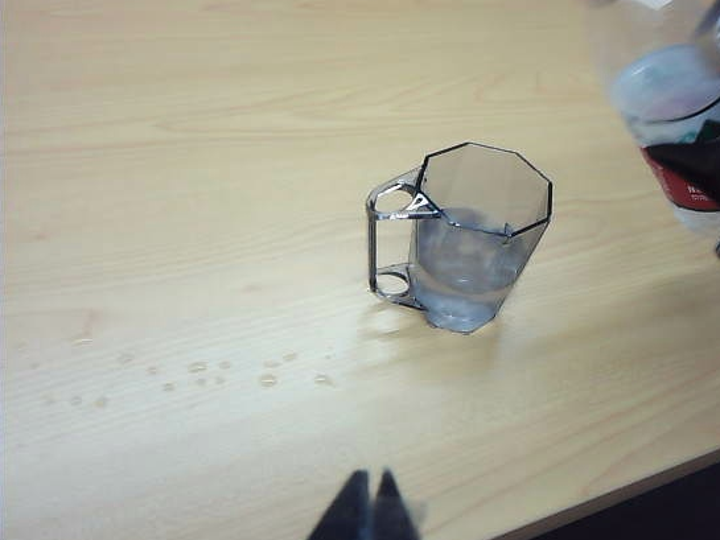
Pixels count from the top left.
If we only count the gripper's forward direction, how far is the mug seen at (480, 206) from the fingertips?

296 mm

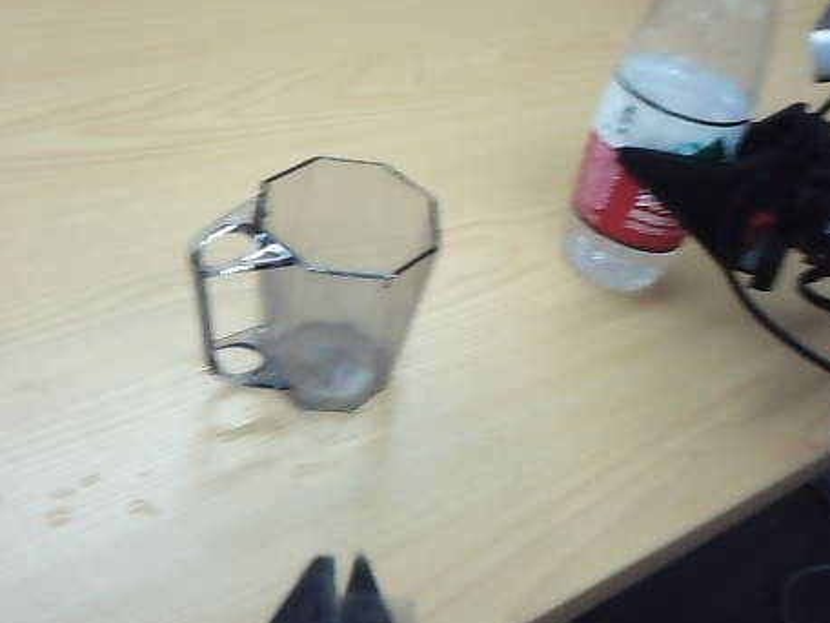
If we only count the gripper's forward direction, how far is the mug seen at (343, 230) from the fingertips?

287 mm

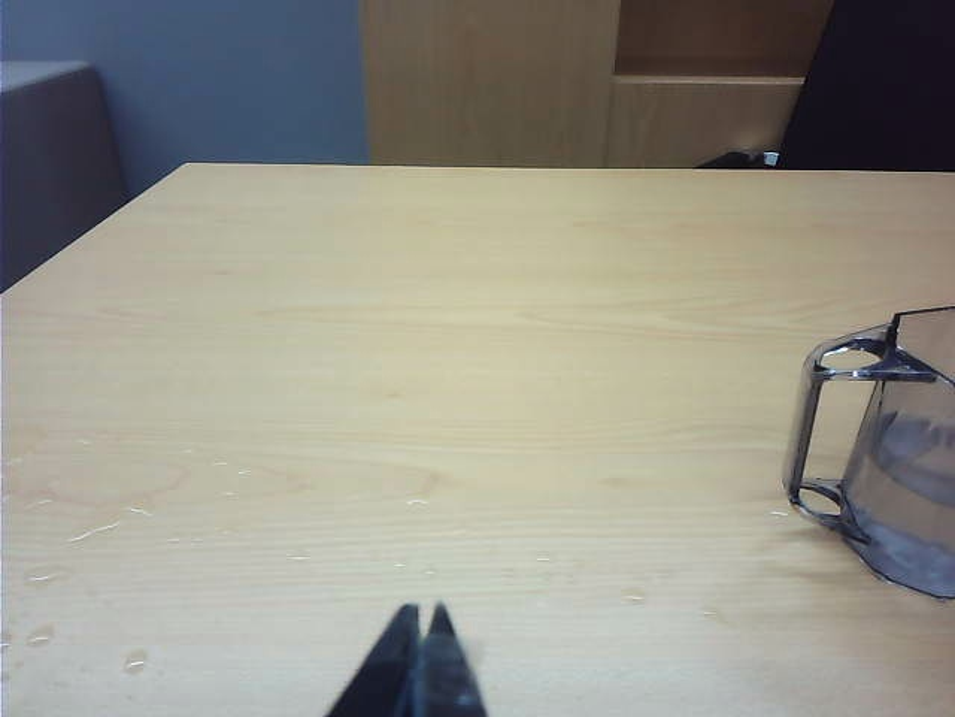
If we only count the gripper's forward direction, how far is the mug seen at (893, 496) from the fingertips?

156 mm

